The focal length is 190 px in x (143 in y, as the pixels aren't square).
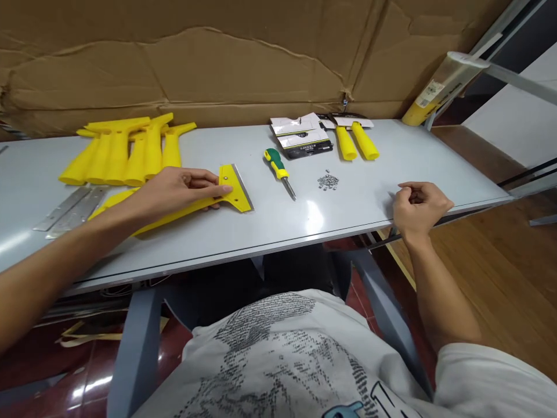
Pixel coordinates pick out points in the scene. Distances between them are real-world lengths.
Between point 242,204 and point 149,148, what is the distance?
226mm

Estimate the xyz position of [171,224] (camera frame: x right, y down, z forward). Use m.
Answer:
(-0.166, 0.033, 0.310)

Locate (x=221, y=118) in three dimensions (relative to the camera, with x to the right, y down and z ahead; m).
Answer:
(-0.126, -0.272, 0.432)

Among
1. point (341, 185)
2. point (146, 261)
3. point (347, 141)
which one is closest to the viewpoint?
point (146, 261)

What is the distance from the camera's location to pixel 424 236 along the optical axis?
28.6cm

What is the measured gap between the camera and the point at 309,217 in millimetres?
314

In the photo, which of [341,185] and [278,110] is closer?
[341,185]

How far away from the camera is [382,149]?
1.350 ft

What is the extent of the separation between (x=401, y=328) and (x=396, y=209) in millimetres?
313

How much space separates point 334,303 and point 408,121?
655 millimetres

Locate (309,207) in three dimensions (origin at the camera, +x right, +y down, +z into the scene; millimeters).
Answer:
(56, -4, 323)

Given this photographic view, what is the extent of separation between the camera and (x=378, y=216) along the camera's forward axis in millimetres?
314

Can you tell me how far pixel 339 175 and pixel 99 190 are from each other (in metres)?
0.428

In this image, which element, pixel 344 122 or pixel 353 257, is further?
pixel 353 257

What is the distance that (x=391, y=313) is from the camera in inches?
14.36

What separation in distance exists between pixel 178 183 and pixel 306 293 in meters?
0.402

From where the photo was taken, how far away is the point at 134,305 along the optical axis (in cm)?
41.8

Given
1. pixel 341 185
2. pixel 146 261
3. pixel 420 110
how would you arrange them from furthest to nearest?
pixel 420 110
pixel 341 185
pixel 146 261

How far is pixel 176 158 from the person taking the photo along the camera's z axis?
37.0 centimetres

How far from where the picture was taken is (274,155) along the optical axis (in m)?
0.363

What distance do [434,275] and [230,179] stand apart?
39.0cm

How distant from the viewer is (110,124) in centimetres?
38.1

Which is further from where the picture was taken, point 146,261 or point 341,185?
point 341,185
